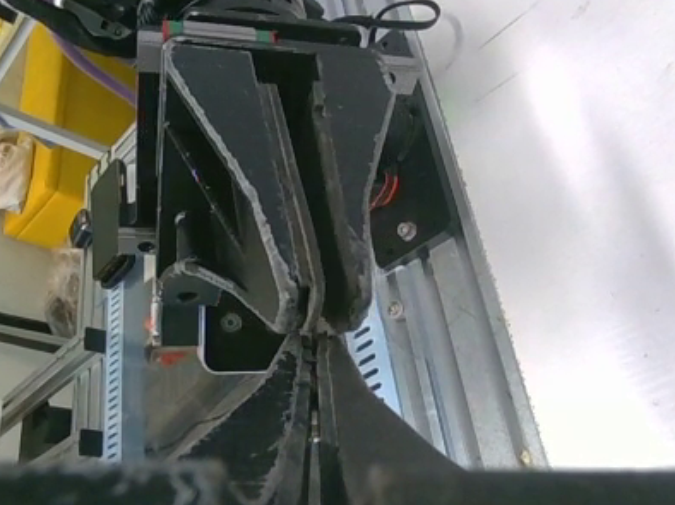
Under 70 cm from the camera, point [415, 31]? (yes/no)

yes

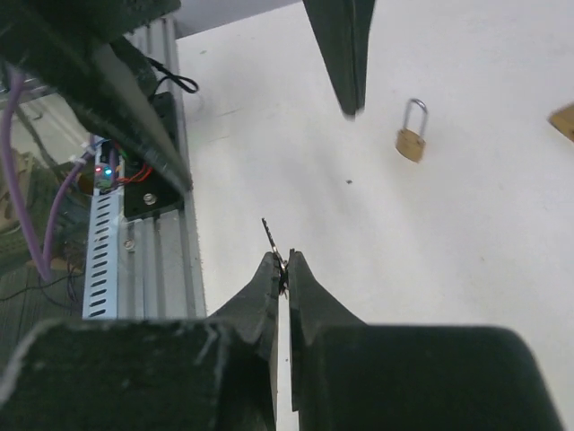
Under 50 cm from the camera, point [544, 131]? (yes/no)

yes

